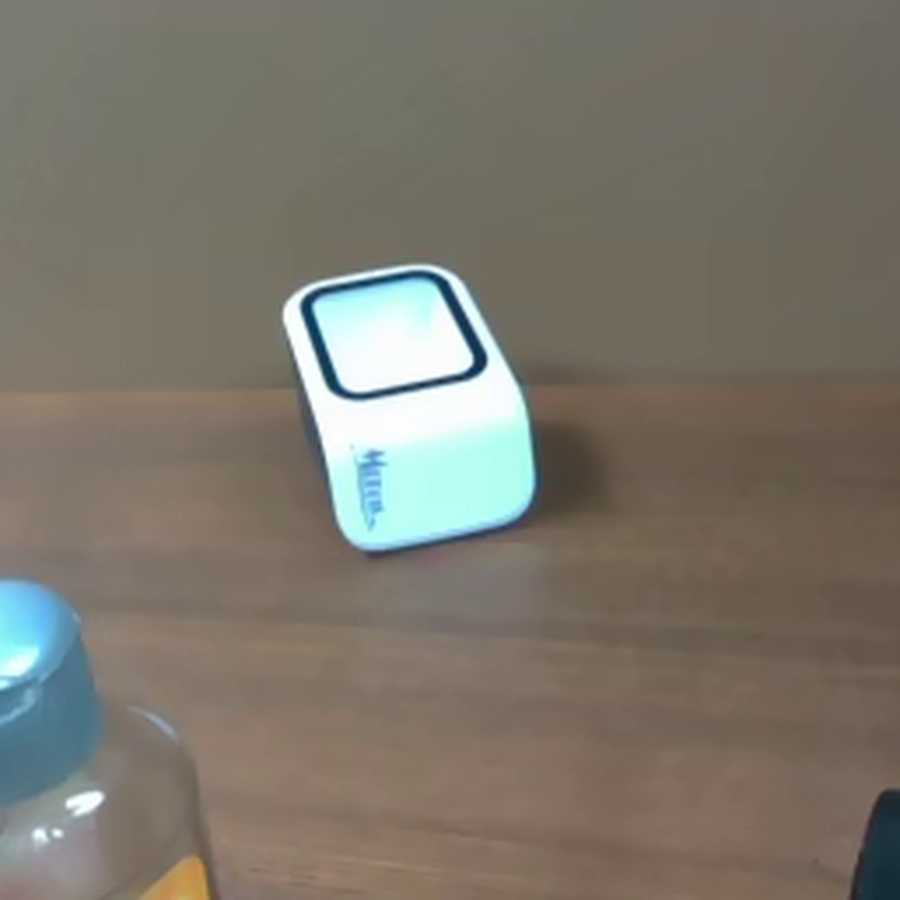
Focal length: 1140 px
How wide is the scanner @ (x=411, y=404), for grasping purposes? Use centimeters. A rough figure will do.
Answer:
9 centimeters.
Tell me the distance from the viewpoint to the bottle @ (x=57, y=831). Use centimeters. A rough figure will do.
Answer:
18 centimeters.
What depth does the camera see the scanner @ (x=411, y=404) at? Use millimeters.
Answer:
488 millimeters.
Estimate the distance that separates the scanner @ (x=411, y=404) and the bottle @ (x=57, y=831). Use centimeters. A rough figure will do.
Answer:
32 centimeters.
